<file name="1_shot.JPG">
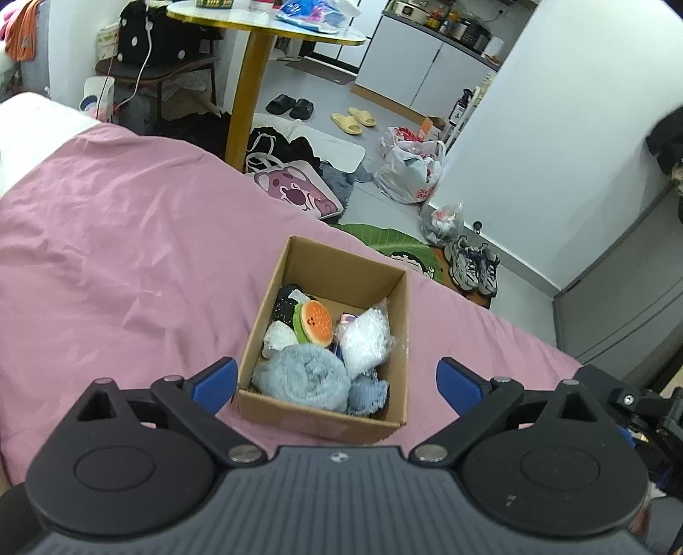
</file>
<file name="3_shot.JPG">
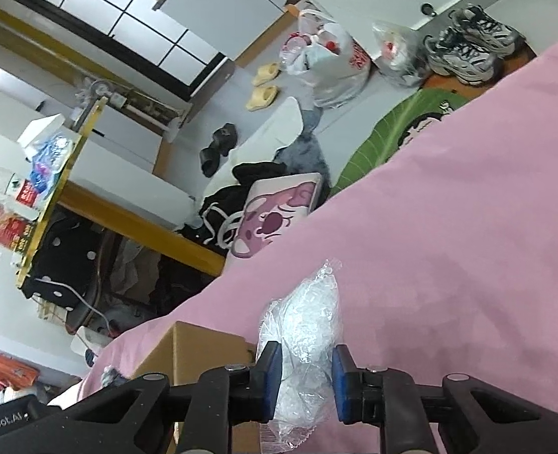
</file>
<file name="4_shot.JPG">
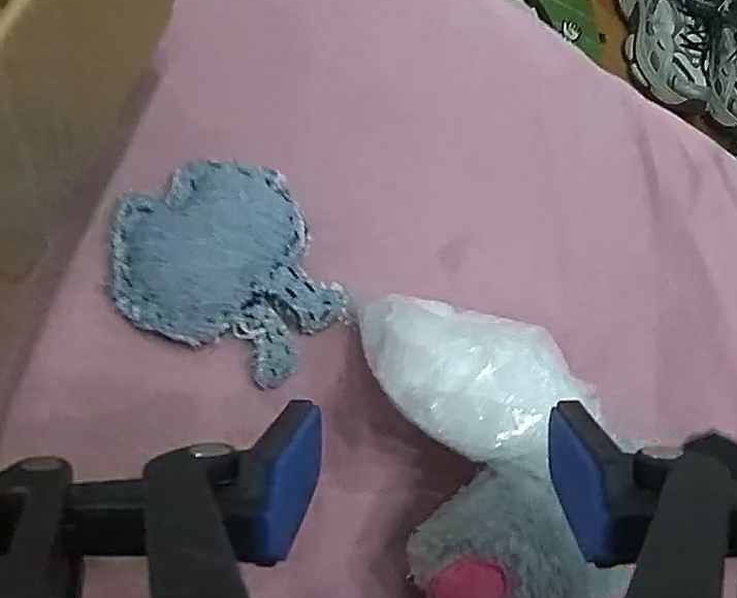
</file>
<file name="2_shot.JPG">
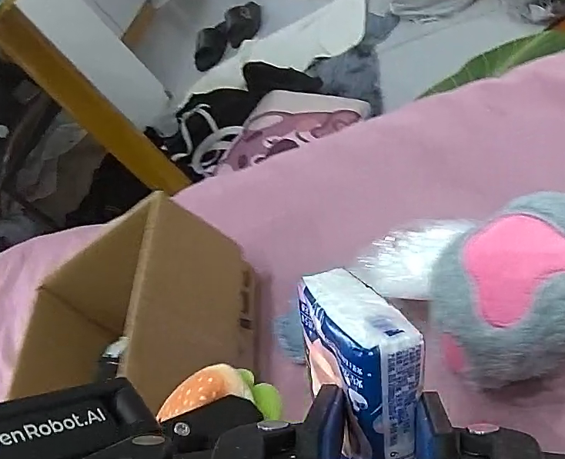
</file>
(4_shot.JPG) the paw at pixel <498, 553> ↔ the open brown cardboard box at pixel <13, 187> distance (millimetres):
133
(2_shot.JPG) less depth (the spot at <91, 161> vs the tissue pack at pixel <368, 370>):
tissue pack at pixel <368, 370>
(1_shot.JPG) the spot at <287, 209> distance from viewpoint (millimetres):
510
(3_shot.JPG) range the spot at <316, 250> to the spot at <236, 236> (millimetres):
823
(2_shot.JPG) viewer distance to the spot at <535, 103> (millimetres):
330
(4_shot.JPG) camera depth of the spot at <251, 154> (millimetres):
237
